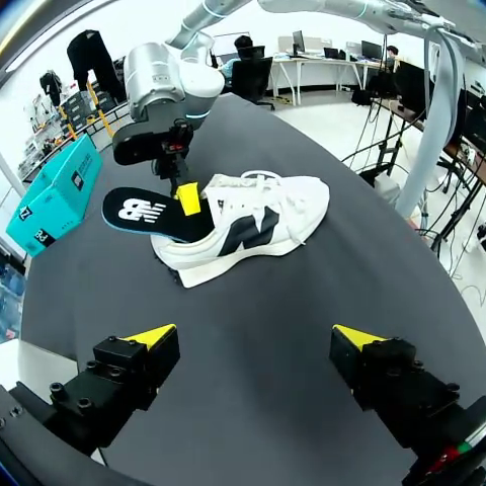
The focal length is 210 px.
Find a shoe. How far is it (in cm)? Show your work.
Location: (267, 213)
Edges: (226, 176), (254, 256)
Apparent span = √((254 − 226)² + (256 − 176)²) = 85 px
Physical span ≈ 12.4 cm
Distance from the camera = focal length × physical span ÷ apparent span = 210 × 12.4 ÷ 85 = 30.6 cm
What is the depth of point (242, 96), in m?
2.041
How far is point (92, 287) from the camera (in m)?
0.334
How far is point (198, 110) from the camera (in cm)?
30.4
